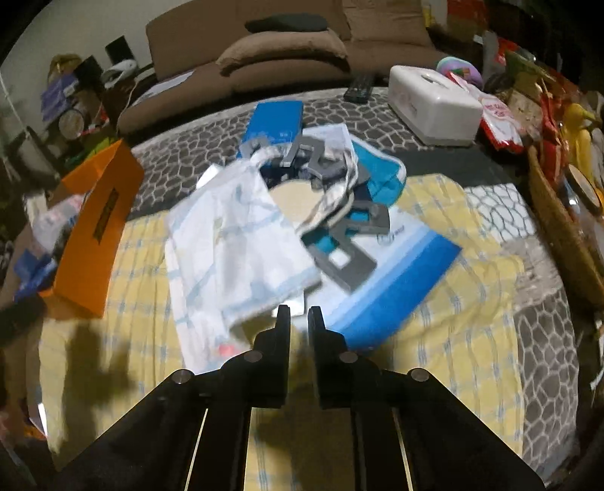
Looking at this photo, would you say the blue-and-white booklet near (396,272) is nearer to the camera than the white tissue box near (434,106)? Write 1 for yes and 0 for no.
1
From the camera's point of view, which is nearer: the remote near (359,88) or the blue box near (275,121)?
blue box
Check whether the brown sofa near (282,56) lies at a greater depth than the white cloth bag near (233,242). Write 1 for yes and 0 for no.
1
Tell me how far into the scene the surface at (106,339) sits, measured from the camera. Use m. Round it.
0.20
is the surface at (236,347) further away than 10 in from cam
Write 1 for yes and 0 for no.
0
